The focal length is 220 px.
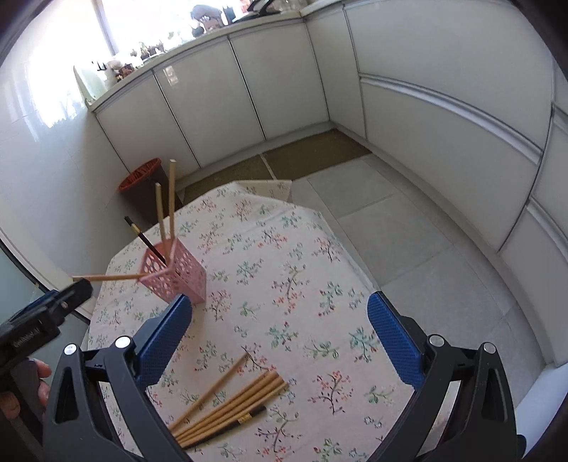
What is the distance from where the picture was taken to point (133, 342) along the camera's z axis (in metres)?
0.061

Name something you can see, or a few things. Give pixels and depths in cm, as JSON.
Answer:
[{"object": "holder", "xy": [176, 272], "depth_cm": 29.1}]

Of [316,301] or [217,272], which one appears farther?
[217,272]

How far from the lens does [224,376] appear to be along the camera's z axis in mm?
248

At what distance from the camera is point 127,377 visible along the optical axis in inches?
1.74

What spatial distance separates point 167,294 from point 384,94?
860 millimetres

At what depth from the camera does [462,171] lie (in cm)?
43.0

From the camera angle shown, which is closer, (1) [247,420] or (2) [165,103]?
(1) [247,420]

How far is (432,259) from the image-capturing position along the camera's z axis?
534mm

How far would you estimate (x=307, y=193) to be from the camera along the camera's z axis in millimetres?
879

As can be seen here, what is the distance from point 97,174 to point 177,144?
0.467m

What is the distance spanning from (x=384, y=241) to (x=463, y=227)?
0.297m

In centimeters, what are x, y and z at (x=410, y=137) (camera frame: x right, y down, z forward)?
(43.9, -32.9, 59.4)

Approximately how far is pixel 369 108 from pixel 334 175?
0.337 meters

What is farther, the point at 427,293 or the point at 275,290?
the point at 427,293

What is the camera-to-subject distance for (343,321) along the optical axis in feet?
0.863

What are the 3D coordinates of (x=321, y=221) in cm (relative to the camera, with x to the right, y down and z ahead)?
(8.0, -2.6, 42.5)

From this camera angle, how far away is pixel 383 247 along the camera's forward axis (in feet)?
2.029
